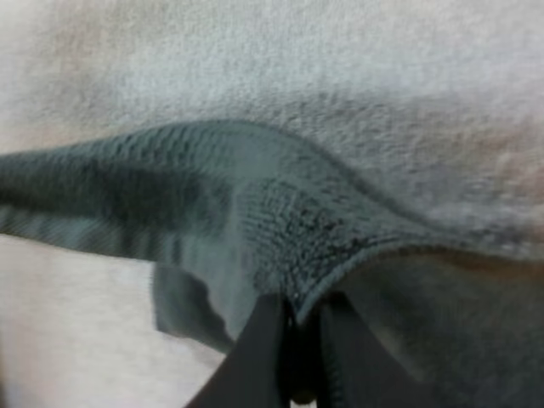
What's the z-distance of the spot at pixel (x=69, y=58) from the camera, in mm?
Roughly 428mm.

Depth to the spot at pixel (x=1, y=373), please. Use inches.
Roughly 22.0in.

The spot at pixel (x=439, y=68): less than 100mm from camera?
No.

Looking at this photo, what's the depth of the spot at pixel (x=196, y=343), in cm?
Roughly 37.3cm.

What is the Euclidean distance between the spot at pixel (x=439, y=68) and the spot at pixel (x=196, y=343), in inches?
Roughly 9.7in.

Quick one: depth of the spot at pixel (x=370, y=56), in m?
Roughly 0.269m.

